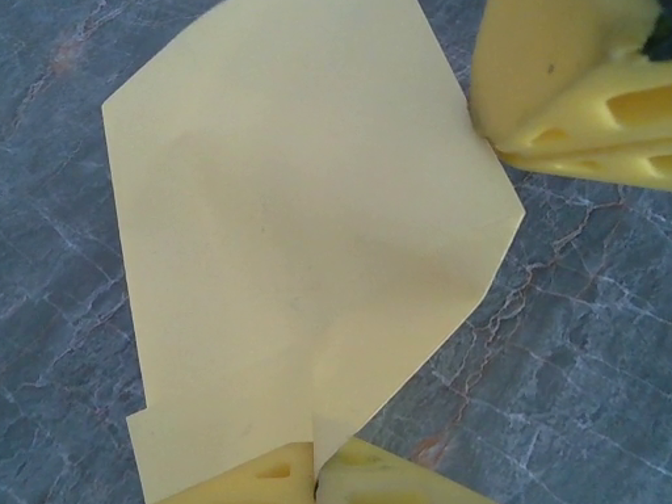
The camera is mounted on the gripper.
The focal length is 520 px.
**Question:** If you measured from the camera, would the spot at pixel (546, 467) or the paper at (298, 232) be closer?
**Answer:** The spot at pixel (546, 467)

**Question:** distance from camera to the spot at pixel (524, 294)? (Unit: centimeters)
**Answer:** 13.3 cm

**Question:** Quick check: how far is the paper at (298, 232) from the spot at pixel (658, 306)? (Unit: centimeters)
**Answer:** 9.3 cm

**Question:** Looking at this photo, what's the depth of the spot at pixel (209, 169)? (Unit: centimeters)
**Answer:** 14.9 cm

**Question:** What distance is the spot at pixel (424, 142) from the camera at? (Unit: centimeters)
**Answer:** 15.3 cm

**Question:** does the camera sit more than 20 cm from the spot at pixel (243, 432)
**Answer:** No

